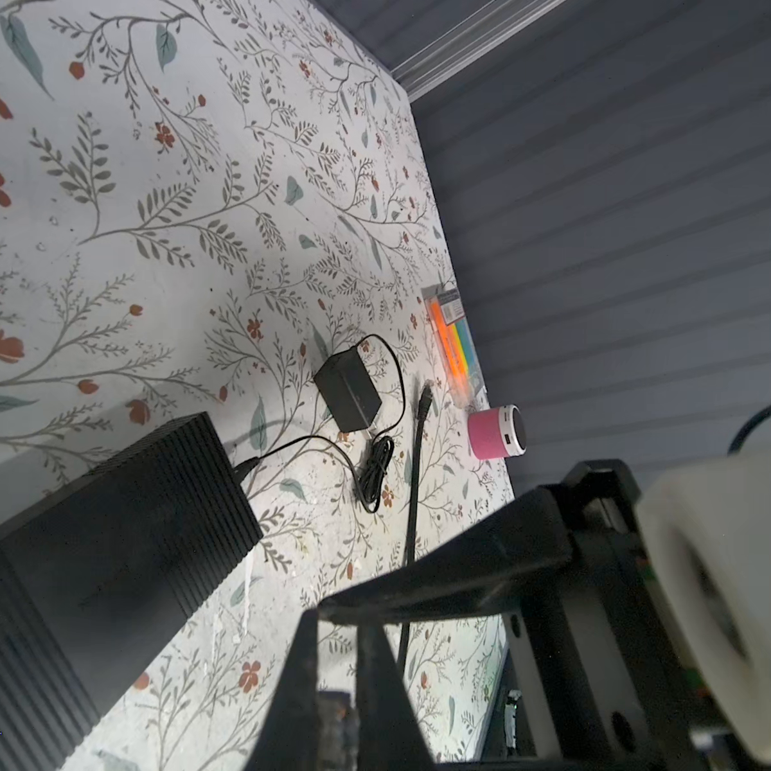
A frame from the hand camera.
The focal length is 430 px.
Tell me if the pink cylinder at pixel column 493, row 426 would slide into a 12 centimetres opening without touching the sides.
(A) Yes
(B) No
(A)
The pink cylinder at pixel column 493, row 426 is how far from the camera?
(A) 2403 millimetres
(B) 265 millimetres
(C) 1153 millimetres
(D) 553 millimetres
(D)
